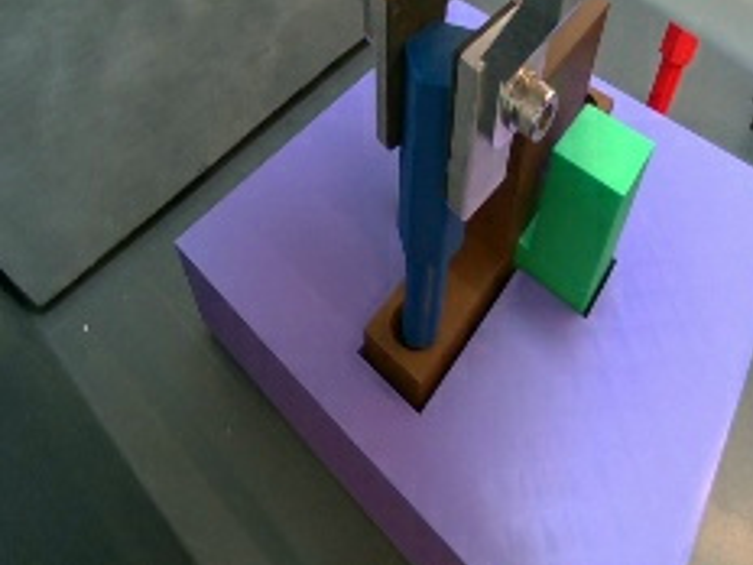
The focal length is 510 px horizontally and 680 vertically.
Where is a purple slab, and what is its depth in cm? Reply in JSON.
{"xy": [556, 485], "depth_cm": 18.7}
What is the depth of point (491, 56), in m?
0.105
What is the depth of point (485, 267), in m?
0.225
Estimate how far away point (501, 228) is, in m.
0.217
